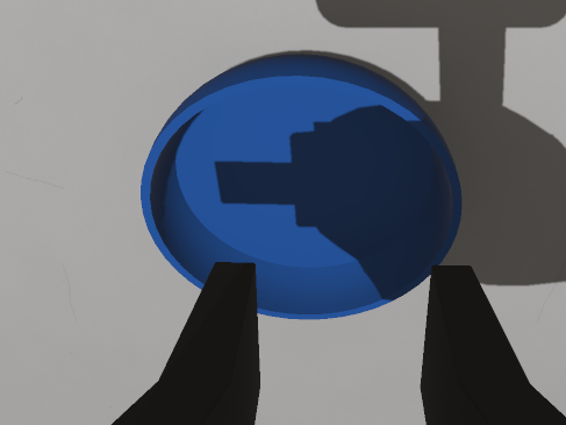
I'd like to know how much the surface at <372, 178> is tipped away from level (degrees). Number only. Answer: 0
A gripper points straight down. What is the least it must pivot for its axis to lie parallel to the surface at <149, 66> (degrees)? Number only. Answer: 90
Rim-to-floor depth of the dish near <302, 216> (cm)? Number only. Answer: 1.5
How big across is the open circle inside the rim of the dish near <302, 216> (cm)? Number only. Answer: 7.3
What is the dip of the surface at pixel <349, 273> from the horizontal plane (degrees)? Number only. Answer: 71
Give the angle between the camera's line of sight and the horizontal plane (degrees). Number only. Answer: 49
